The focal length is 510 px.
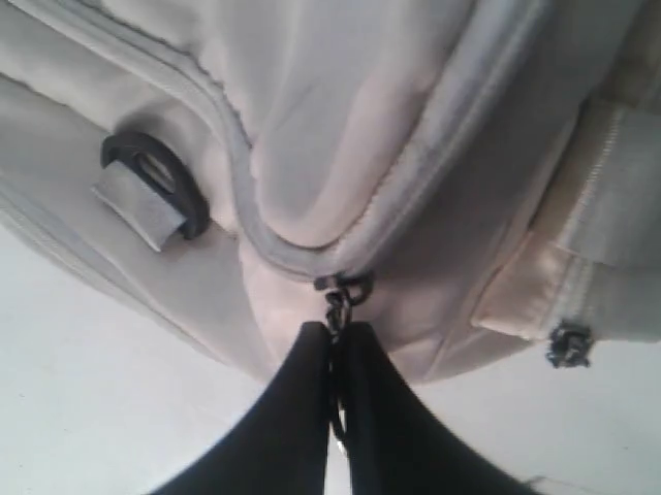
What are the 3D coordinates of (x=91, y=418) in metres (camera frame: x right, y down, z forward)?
(-0.160, 0.131, 0.346)

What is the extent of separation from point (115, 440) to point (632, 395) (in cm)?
32.3

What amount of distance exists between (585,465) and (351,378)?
27.5 cm

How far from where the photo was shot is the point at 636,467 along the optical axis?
0.28 meters

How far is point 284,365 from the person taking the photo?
3.71 inches

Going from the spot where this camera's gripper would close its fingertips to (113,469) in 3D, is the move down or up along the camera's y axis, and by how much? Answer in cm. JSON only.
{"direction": "down", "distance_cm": 13.9}

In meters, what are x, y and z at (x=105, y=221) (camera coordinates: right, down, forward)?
(-0.074, -0.001, 0.169)

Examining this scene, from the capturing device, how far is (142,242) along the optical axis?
6.68 inches

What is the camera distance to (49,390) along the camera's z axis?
343mm

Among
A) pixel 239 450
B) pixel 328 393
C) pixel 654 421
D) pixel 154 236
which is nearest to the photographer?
pixel 239 450

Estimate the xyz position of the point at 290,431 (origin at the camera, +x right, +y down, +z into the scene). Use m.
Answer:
(-0.005, 0.030, 0.074)

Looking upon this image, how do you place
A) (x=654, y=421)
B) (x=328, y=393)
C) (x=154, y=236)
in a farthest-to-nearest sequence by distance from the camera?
(x=654, y=421)
(x=154, y=236)
(x=328, y=393)

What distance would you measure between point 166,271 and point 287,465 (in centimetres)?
11.5

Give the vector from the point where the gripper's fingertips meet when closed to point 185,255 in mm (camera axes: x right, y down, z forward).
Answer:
(-50, -22, 52)

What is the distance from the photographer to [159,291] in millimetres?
167

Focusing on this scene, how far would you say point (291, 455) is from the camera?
68 millimetres

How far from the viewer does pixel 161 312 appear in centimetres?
16.7

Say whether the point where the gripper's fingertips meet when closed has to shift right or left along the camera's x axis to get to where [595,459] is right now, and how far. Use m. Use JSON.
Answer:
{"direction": "right", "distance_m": 0.151}

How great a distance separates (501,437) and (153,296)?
0.807 feet

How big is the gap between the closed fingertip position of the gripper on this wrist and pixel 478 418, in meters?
0.24

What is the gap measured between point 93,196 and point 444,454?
0.14m

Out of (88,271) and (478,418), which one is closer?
(88,271)

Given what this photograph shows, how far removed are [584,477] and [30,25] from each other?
34.8cm

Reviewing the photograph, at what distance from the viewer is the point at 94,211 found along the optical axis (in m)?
0.17

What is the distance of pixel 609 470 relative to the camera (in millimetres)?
290

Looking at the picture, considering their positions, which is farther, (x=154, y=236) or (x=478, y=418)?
(x=478, y=418)

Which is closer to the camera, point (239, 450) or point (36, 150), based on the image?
point (239, 450)
